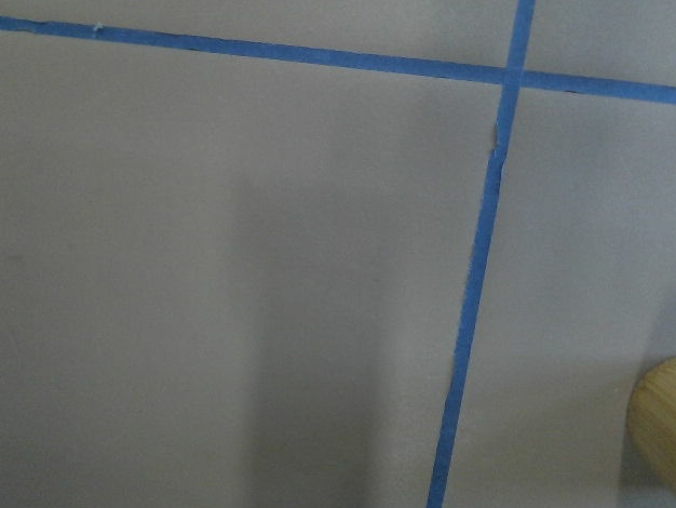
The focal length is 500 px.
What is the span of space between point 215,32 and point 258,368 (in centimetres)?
23.0

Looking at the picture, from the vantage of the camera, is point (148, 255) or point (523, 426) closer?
point (523, 426)

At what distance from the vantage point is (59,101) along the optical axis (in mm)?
360

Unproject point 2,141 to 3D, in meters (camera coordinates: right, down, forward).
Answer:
(-0.249, -0.084, 0.370)

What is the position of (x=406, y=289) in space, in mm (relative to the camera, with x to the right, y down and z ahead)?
(45, 23, 325)

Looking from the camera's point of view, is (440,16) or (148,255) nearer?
(440,16)

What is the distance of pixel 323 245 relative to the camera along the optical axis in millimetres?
333

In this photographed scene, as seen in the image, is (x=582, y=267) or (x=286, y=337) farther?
(x=286, y=337)

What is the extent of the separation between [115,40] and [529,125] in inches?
11.29

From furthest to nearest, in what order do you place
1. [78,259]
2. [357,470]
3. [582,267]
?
[78,259], [357,470], [582,267]

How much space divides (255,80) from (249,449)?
25.3 centimetres

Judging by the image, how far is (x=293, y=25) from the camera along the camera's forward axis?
12.90 inches

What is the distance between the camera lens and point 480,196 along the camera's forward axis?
314 mm

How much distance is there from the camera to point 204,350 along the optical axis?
1.154ft

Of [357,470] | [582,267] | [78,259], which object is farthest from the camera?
[78,259]

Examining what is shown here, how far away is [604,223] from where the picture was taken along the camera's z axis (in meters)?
0.30

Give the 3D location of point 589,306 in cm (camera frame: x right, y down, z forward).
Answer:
(15.4, 3.2, 30.7)

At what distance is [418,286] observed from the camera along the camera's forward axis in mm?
324

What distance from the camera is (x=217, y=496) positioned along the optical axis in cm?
35.6

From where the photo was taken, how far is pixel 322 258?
1.094 ft

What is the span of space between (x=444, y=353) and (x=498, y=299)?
4.9 centimetres

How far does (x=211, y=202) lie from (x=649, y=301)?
286 millimetres

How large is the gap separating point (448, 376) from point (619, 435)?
4.27 inches
